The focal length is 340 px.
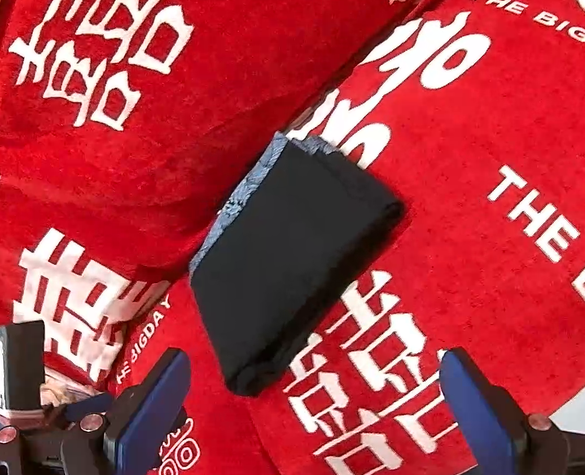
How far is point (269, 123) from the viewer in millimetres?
509

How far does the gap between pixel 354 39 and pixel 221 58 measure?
205 millimetres

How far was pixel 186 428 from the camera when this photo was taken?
509 mm

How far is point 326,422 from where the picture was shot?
0.360 meters

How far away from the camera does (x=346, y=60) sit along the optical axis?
48.5cm

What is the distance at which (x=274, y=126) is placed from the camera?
0.518 metres

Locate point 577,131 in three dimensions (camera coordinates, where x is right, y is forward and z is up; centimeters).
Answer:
(30.1, 25.3, 12.3)

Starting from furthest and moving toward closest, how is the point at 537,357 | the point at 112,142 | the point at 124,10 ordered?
the point at 112,142, the point at 124,10, the point at 537,357

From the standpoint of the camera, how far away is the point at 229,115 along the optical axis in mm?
463

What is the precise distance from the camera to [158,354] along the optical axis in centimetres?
62.0

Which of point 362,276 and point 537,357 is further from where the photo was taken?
point 362,276

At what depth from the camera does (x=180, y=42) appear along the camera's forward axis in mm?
388

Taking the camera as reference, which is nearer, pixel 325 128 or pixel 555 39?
pixel 555 39

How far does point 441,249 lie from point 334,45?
13.20 inches

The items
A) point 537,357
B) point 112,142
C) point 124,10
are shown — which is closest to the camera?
point 537,357

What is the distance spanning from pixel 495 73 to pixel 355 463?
0.511m

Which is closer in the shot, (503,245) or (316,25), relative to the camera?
(503,245)

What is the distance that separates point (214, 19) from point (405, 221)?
1.191ft

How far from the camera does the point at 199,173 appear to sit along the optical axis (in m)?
0.513

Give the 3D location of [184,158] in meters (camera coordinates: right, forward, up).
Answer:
(-0.164, 0.487, 0.122)

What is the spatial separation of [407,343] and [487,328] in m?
0.087

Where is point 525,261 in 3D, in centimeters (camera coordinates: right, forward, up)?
(22.5, 27.1, -2.0)

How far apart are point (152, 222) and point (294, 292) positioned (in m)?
0.330
